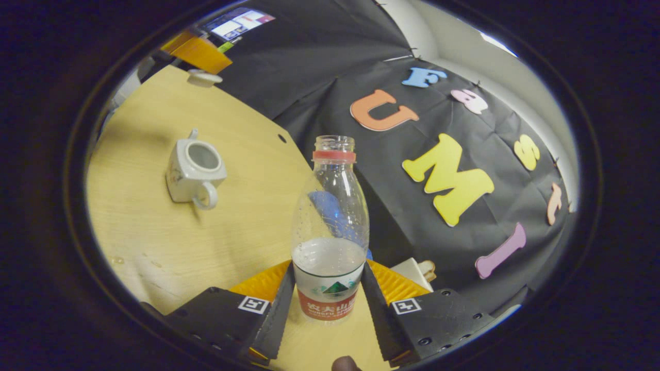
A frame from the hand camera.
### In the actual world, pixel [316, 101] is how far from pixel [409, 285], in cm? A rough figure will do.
118 cm

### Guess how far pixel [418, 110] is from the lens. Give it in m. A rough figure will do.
0.70 m

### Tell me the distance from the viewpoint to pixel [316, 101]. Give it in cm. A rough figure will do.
97 cm

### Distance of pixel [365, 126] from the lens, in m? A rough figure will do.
0.76 m

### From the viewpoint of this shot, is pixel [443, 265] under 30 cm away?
no

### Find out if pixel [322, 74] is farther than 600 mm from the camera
yes

